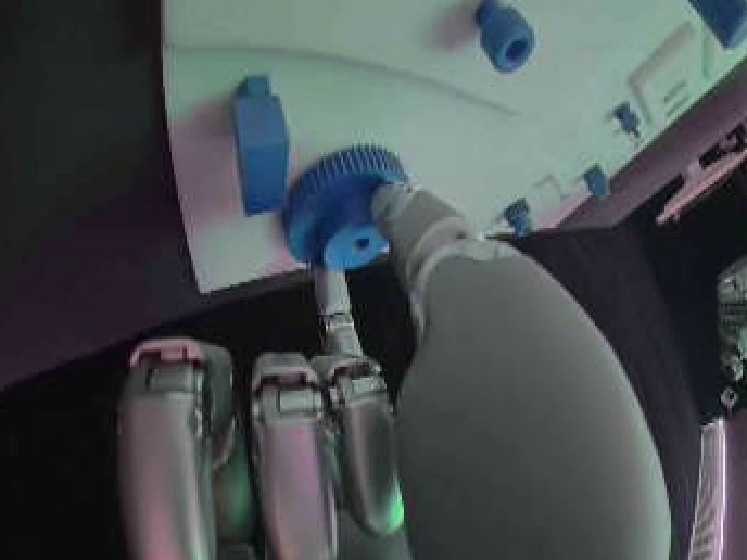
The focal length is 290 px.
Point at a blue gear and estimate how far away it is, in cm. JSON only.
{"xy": [342, 202], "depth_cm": 11.3}
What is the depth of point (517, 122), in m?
0.137
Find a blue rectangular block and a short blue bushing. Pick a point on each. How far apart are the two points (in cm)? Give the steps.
Blue rectangular block: pixel (261, 142), depth ≈ 5.7 cm
Short blue bushing: pixel (507, 33), depth ≈ 5.7 cm
Gap in the image plane ≈ 6.3 cm
Depth gap = 5.7 - 5.7 = 0.0 cm
Straight-line distance = √(gap in the image plane² + depth gap²) = √(6.3² + 0.0²) = 6.3 cm
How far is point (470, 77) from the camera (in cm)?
8.2
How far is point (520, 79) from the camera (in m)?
0.091
